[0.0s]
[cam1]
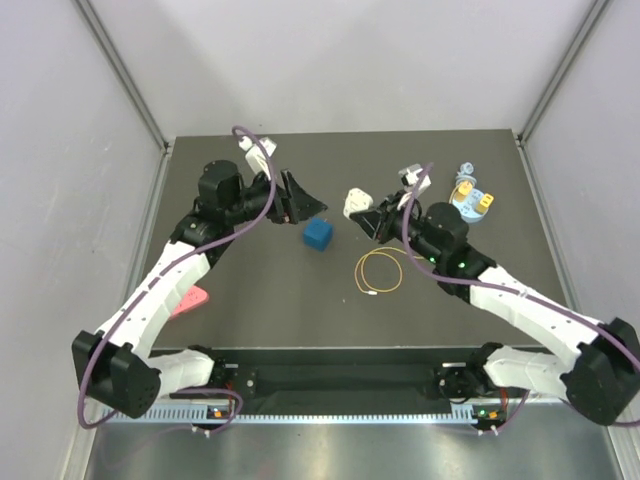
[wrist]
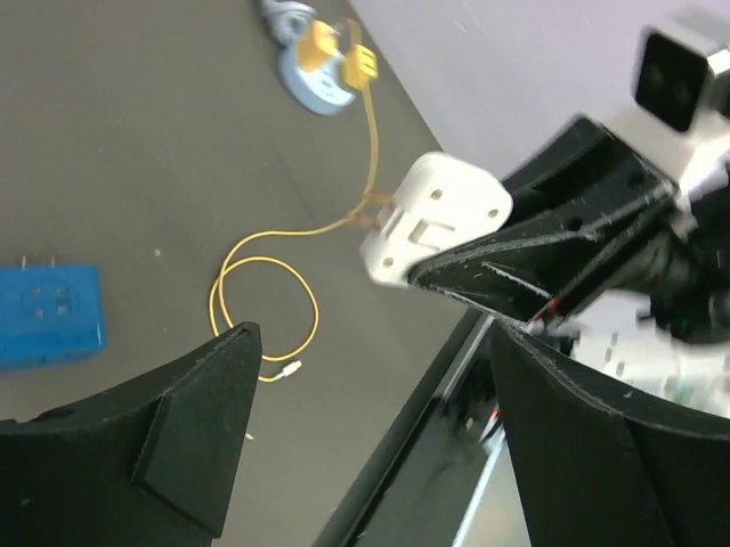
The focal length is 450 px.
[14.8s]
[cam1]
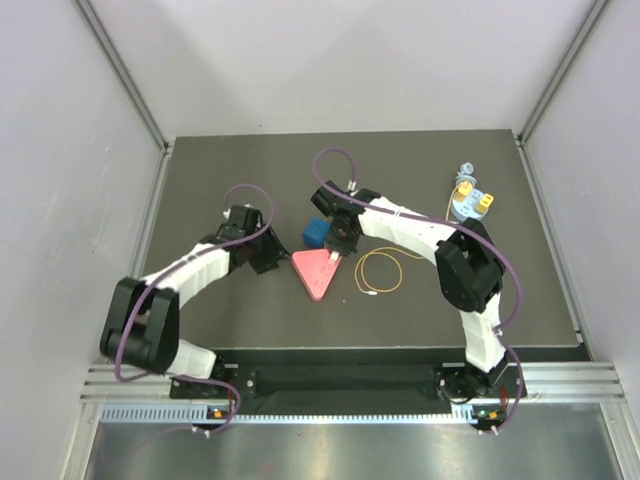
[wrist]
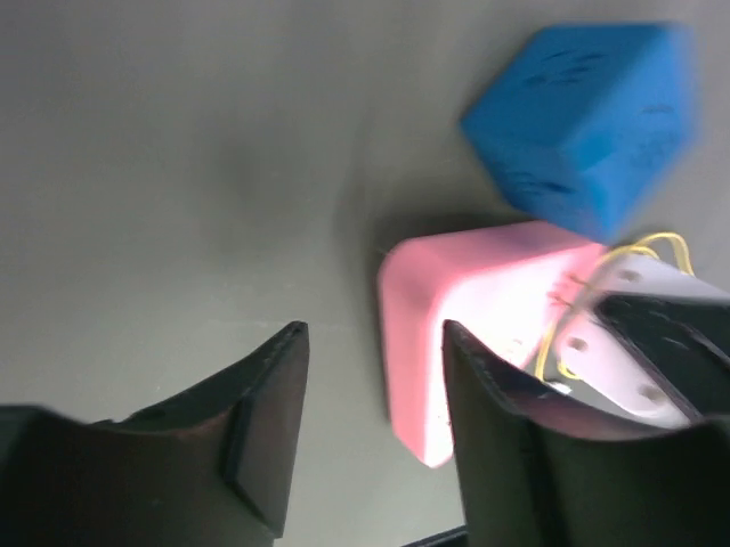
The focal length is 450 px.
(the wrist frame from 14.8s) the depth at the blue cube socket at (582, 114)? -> Approximately 5.9 inches.
